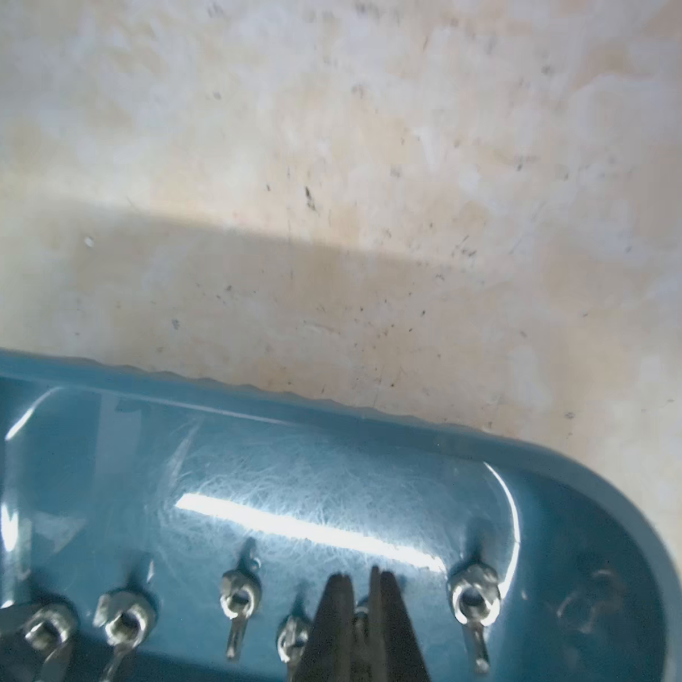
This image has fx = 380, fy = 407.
Input: Could you tell me whether the small shiny nut at (472, 586) would fit into a gap 3 cm wide? Return JSON.
Output: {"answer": true}
Input: How much distance separates the camera from the glossy storage box at (21, 479), in cm? Return JSON.
Output: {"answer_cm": 16.0}
Input: Need depth of the small shiny nut at (472, 586) from the camera. Measure in cm. Return JSON.
Output: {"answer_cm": 14.9}
